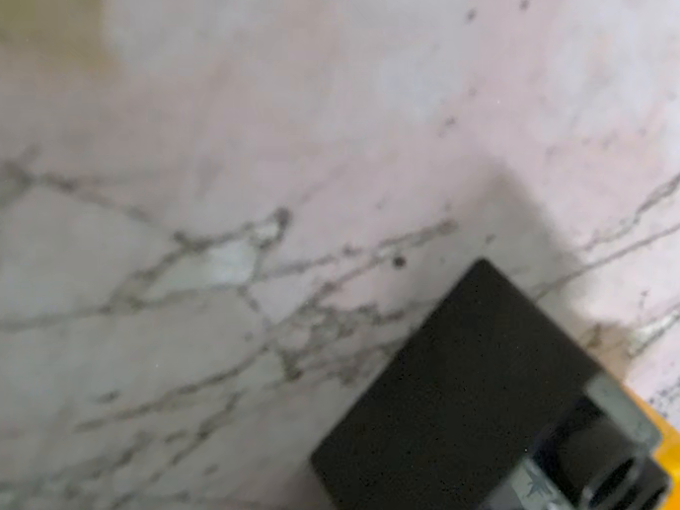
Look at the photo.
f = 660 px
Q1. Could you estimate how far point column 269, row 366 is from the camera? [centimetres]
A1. Depth: 7 cm.

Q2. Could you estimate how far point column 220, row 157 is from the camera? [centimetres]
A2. Depth: 5 cm.

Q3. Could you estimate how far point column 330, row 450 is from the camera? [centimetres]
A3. Depth: 8 cm.

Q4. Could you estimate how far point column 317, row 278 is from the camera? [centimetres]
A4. Depth: 7 cm.

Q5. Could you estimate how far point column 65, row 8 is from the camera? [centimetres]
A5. Depth: 4 cm.

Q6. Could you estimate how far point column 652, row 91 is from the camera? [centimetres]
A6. Depth: 8 cm.

